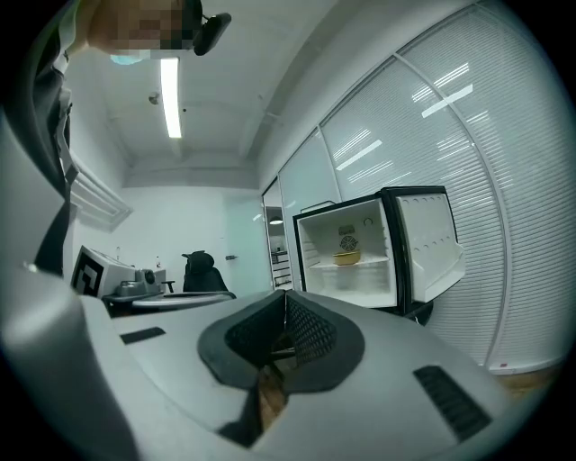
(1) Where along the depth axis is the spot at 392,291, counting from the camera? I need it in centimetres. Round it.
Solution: Looks like 43cm.
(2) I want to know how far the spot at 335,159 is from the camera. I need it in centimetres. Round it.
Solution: Roughly 123cm from the viewpoint.
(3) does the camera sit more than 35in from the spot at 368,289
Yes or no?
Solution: No.
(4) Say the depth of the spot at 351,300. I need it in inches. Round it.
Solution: Around 22in.
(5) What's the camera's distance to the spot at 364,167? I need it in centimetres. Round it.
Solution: Maybe 98cm.
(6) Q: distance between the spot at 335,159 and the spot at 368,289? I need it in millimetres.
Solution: ~1165mm
